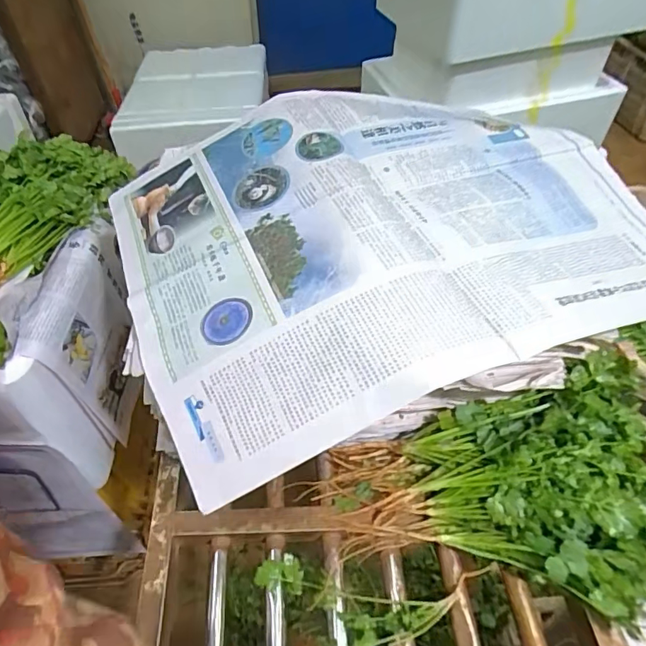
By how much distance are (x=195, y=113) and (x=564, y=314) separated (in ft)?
6.096

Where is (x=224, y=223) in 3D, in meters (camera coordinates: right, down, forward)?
(-0.097, -0.098, 0.460)

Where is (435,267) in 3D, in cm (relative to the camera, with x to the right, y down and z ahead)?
(9.1, -4.7, 40.3)

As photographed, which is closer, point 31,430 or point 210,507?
point 210,507

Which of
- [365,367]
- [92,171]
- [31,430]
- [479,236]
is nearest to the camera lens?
[365,367]

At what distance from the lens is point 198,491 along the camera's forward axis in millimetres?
362

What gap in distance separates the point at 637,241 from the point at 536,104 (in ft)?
3.593

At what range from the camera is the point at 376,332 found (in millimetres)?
358

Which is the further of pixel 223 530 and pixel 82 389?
pixel 82 389

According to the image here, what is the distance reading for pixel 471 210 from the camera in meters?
0.458

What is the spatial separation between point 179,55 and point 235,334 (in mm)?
2587

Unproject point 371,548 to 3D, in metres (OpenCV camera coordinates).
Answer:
(0.048, 0.231, 0.517)

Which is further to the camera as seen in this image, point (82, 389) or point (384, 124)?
point (82, 389)

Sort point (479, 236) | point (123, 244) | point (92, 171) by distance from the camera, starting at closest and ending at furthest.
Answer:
1. point (479, 236)
2. point (123, 244)
3. point (92, 171)

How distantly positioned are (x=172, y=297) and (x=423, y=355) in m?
0.223

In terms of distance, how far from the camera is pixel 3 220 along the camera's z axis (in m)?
0.577

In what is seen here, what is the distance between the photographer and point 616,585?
0.473 meters

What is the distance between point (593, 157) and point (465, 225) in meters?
0.242

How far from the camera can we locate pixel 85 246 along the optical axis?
63.2cm

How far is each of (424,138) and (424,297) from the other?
23.7cm

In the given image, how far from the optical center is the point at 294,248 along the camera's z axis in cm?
41.8

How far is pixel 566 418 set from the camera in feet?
1.660

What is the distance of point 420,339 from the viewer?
13.87 inches
